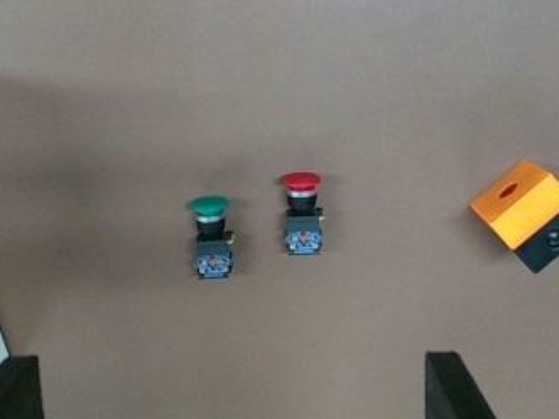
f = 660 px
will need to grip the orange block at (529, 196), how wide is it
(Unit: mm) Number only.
72
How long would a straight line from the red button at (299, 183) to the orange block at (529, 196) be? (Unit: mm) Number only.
212
